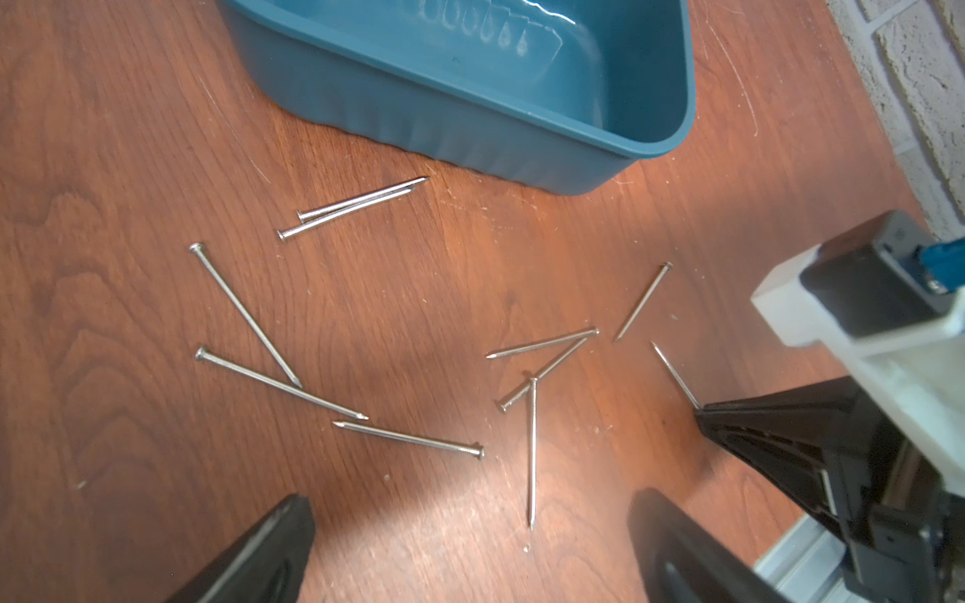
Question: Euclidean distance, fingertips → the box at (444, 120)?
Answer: roughly 0.148 m

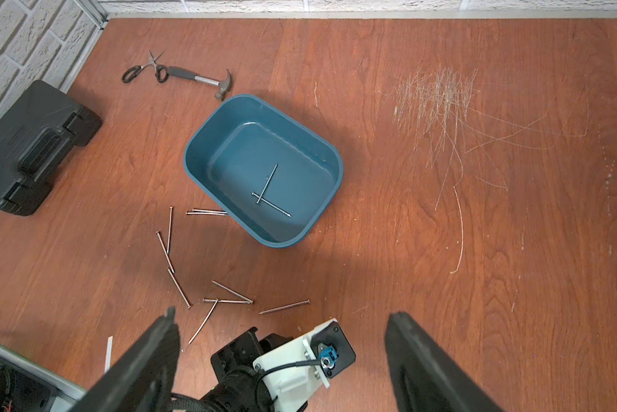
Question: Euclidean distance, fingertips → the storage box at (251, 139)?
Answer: roughly 0.440 m

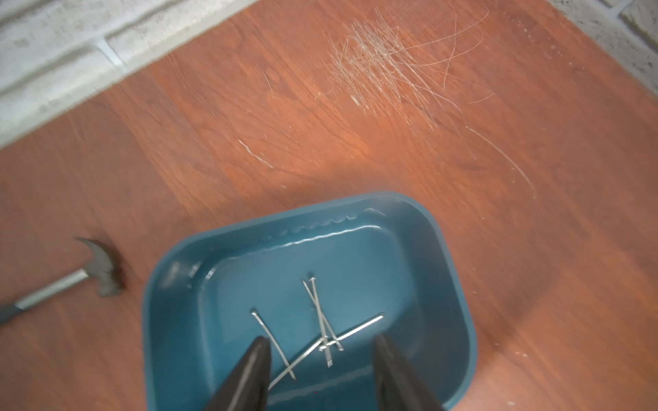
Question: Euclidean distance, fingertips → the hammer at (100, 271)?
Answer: roughly 0.260 m

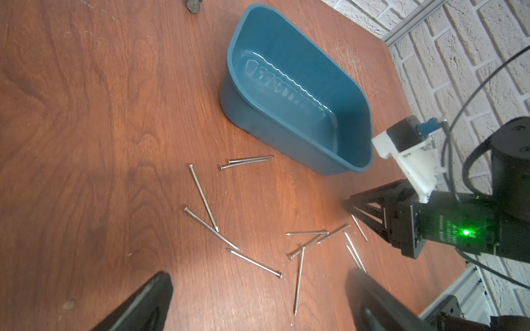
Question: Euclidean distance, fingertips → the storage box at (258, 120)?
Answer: roughly 0.162 m

